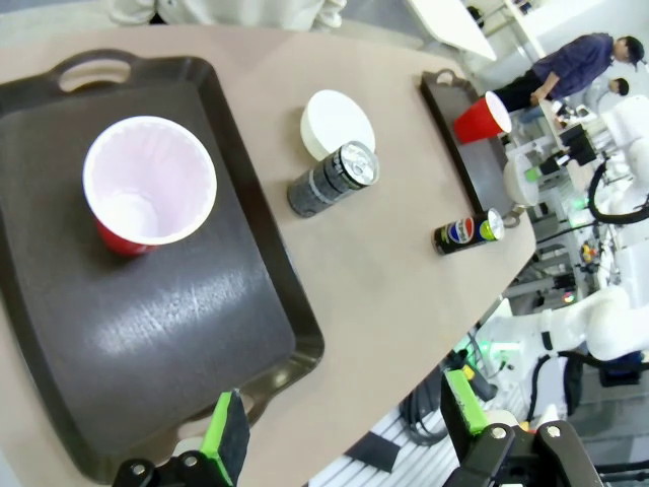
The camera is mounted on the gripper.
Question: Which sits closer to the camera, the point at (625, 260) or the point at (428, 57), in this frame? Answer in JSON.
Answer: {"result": "point at (428, 57)"}

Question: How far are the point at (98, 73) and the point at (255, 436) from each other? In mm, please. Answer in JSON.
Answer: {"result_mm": 426}

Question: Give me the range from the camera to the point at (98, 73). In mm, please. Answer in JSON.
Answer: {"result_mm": 318}

